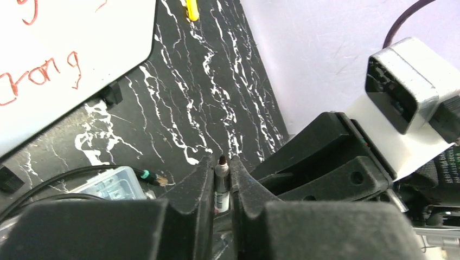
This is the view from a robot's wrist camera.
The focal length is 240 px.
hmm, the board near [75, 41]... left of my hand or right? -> Left, I think.
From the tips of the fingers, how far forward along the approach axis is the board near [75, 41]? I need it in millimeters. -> Approx. 128 mm.
